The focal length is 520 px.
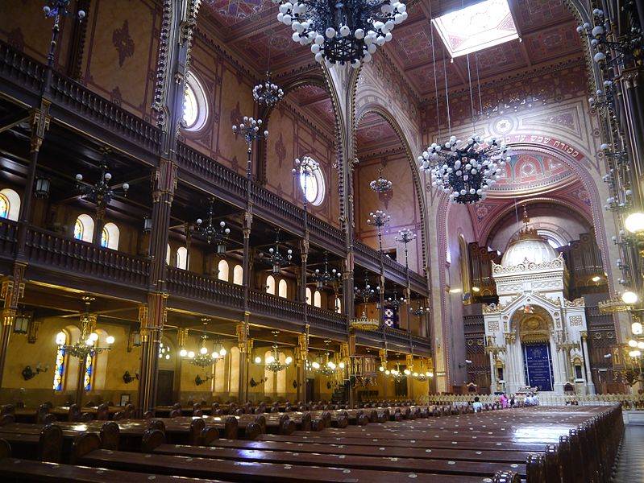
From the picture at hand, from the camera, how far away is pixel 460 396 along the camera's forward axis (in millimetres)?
26625

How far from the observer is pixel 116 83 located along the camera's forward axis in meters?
17.0

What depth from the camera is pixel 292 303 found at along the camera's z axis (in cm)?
1844

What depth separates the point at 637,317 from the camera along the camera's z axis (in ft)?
51.0

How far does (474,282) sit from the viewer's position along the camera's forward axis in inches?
1364

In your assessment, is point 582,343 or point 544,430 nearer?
point 544,430

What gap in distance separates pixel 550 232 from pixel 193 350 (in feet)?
85.1

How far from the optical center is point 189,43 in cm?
1515

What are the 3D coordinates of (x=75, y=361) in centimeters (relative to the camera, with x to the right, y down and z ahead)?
(-769, 373, 1619)

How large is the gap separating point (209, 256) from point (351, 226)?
6300 mm

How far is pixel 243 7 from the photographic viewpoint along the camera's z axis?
2059cm

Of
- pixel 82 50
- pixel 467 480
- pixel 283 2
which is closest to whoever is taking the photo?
pixel 467 480

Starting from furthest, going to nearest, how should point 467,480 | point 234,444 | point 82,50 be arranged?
point 82,50 → point 234,444 → point 467,480

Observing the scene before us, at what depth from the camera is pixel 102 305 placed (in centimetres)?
1384

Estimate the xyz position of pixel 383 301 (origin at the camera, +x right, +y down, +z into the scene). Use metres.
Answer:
(2.92, 2.87, 24.77)

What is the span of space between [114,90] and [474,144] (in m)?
11.5

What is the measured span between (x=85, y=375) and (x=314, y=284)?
1390 cm

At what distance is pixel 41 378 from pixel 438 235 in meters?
21.6

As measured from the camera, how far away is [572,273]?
108 ft

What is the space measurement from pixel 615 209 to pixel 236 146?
14543 mm

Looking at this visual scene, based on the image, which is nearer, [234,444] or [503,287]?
[234,444]

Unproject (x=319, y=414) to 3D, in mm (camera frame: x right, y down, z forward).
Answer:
(-41, 2965, 8859)

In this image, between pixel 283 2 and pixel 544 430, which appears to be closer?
pixel 544 430
